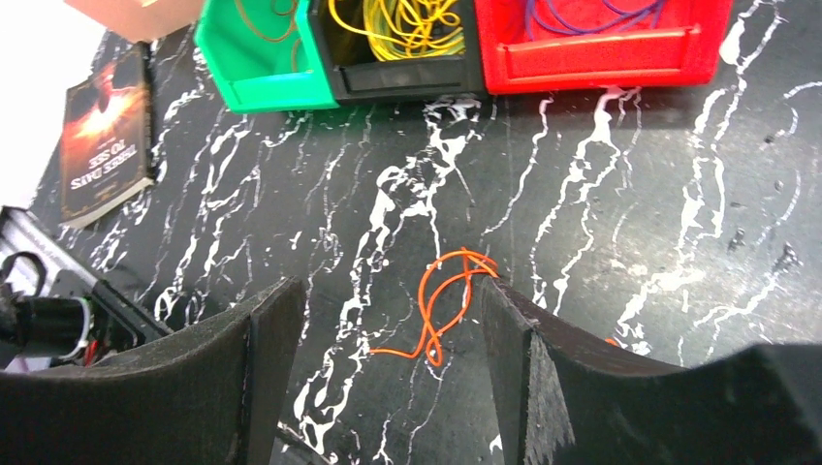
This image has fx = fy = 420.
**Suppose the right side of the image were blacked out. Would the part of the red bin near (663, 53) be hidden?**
yes

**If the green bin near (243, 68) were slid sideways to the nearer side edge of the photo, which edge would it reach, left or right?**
left

